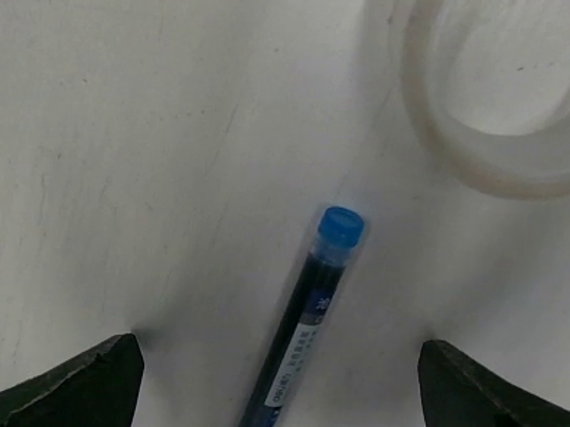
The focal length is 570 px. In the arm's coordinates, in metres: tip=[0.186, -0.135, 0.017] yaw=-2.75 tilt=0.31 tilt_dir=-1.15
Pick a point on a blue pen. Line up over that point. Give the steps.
Blue pen: pixel (293, 333)
Going straight down, the gripper lands at: (277, 351)
Error right in the picture ≈ 0.004 m
Error up in the picture ≈ 0.008 m
Picture right, in the arm's axes = (cos(yaw), sin(yaw)) = (cos(-2.75), sin(-2.75)) = (-0.924, -0.382)
Picture up, in the arm's axes = (-sin(yaw), cos(yaw)) = (0.382, -0.924)
Move = error right × picture right + error up × picture up = 0.004 × (-0.924, -0.382) + 0.008 × (0.382, -0.924) = (-0.001, -0.009) m
Target = tip + move = (0.186, -0.135) + (-0.001, -0.009) = (0.185, -0.144) m
Length of the move = √((-0.001)² + (-0.009)²) = 0.009 m
Lined up before moving (within 0.02 m)? 0.009 < 0.02, so yes
